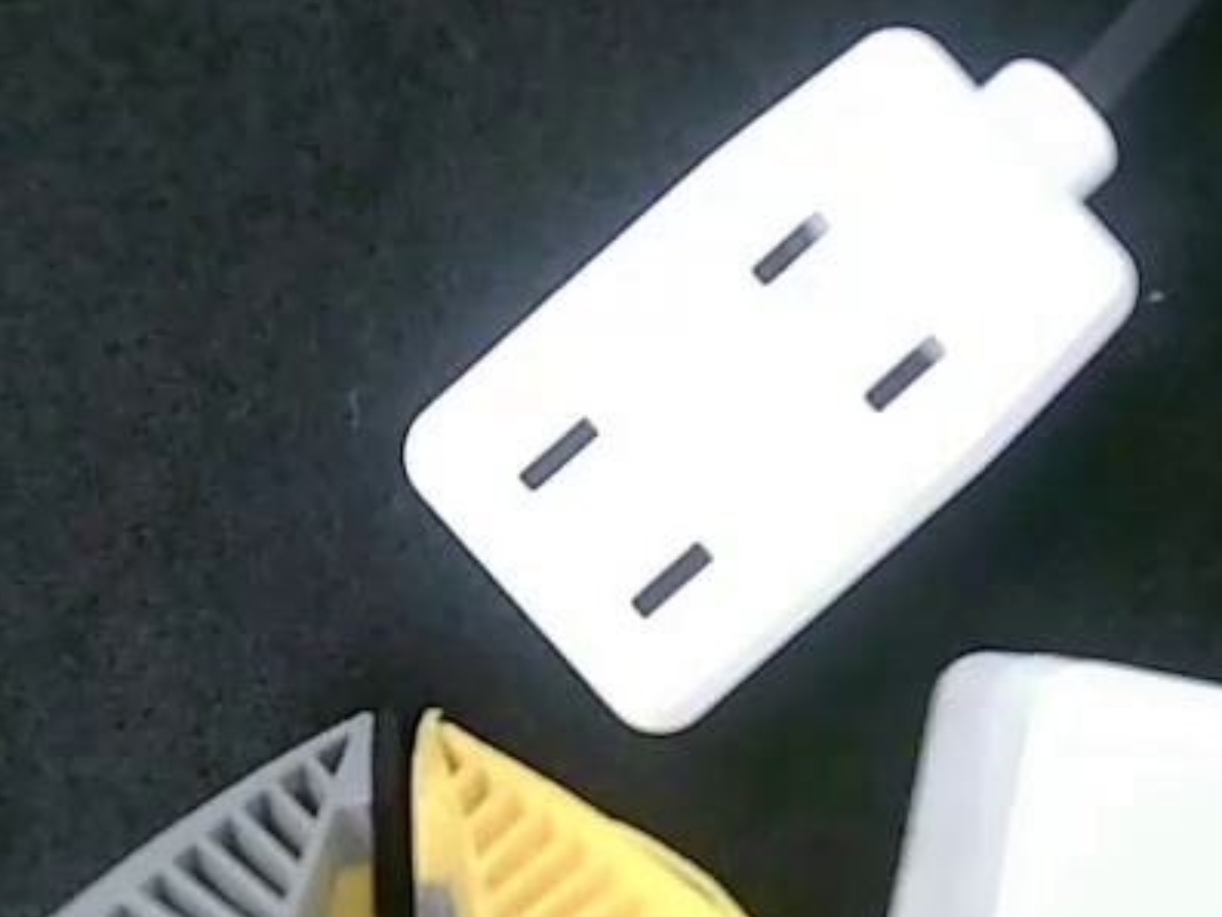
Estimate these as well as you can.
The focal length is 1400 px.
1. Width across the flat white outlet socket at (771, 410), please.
2.9 cm
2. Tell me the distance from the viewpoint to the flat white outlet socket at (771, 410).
9.7 cm
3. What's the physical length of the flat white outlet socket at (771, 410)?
5.5 cm
